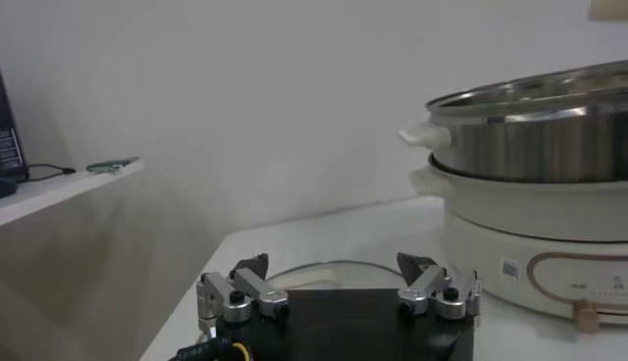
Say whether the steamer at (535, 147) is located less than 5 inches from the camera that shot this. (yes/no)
no
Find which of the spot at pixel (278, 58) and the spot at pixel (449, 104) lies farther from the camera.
the spot at pixel (278, 58)
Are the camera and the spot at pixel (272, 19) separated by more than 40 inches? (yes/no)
no
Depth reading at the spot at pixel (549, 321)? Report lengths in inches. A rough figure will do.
around 13 inches
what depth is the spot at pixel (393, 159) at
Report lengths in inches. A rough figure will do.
around 27 inches
